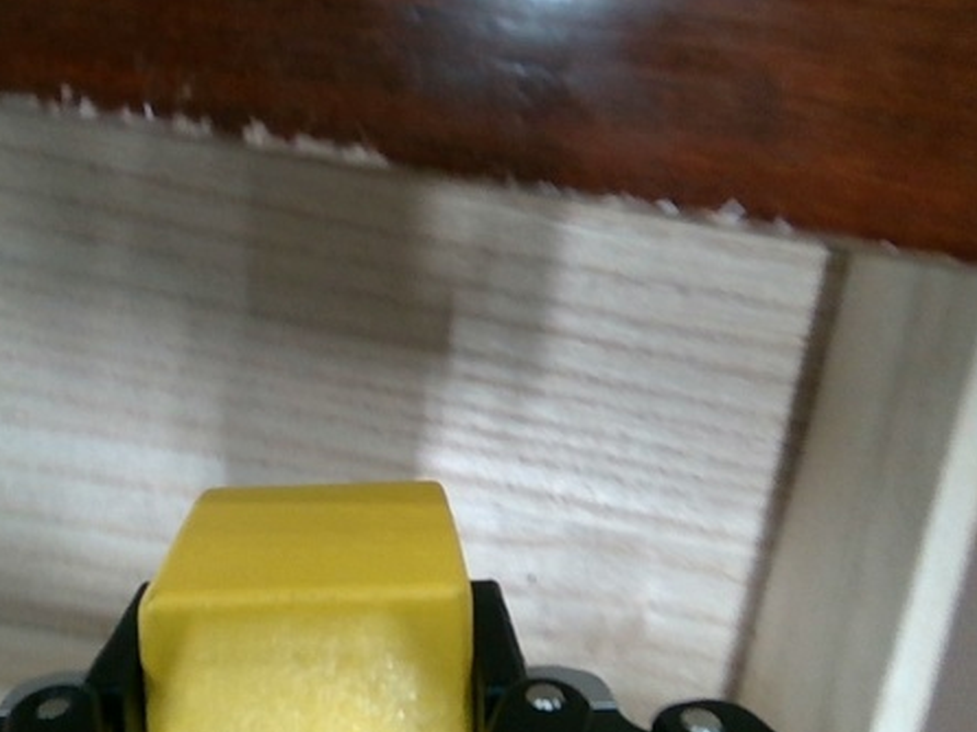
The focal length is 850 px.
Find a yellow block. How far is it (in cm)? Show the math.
Location: (305, 616)
Edges: (141, 658), (469, 658)
Size in the image = 469 - 141 = 328 px
True size: about 4.8 cm
Distance = focal length * true size / size in the image = 850 * 4.8 / 328 = 12.4 cm
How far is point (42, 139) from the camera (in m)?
0.20
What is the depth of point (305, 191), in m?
0.20
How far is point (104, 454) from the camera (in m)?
0.21
